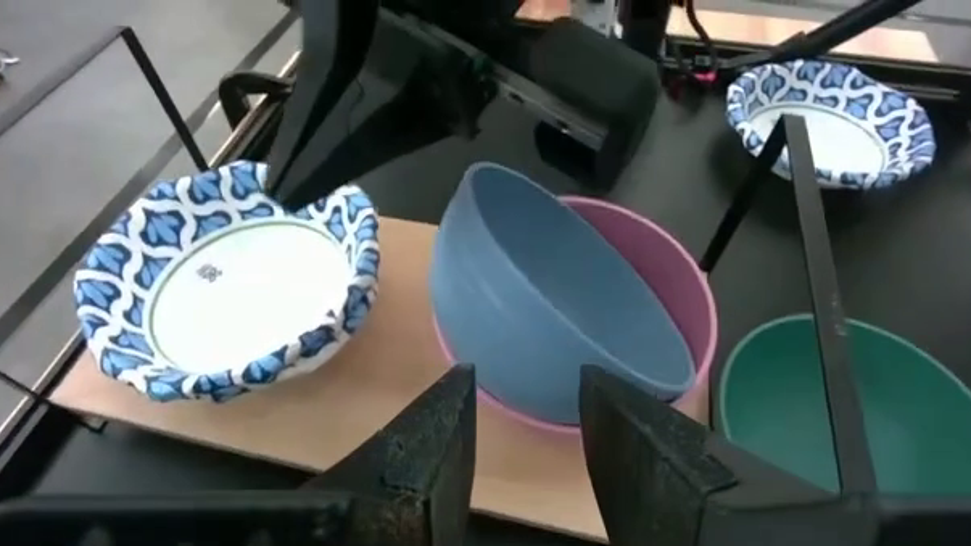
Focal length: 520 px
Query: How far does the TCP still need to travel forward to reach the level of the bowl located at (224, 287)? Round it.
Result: 24 centimeters or so.
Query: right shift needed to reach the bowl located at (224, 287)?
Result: Nope
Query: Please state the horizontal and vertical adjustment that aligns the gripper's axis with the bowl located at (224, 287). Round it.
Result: You'd move 19 centimeters to the left and 6 centimeters down.
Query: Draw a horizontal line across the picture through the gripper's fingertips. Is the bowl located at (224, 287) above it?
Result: Yep.
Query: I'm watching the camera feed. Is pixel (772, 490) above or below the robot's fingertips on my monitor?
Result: Pixel (772, 490) appears below the robot's fingertips in the image.
